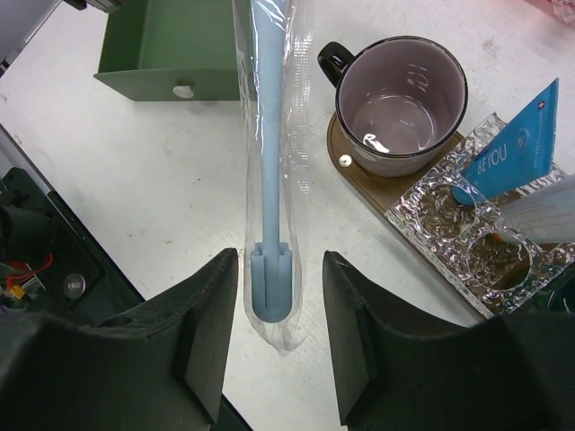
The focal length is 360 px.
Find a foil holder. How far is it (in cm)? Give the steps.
Location: (501, 277)
Edge pixels: (440, 160), (555, 277)
Size in pixels = √((555 - 440)² + (277 - 160)²) = 164 px
Physical size ≈ 10.0 cm
Distance = focal length · physical size / size in pixels = 360 · 10.0 / 164 = 22.0 cm
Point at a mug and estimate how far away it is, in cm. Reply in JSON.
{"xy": [402, 93], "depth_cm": 31.4}
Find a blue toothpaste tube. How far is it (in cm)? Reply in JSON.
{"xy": [517, 157], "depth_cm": 18.6}
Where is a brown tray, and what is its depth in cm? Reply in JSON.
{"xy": [382, 192], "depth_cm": 32.5}
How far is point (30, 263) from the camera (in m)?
0.422
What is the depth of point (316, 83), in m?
0.381
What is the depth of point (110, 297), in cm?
41.0
